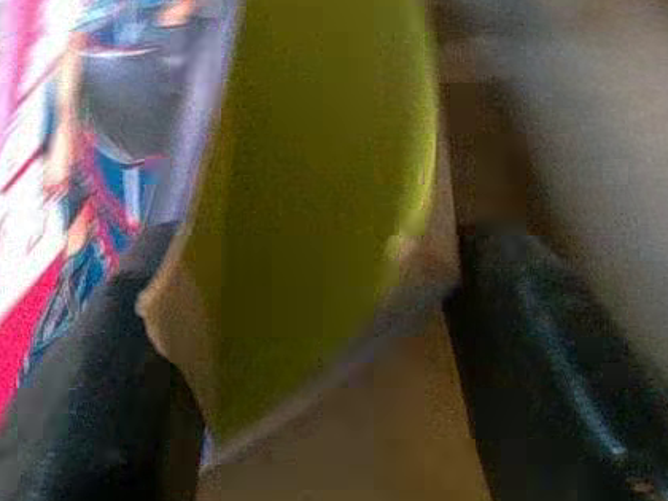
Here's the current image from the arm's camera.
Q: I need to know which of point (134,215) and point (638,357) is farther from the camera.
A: Point (134,215).
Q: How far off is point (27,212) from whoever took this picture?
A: Around 17.2 cm.
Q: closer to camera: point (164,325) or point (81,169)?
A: Point (164,325).
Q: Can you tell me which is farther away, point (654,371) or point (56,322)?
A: Point (56,322).
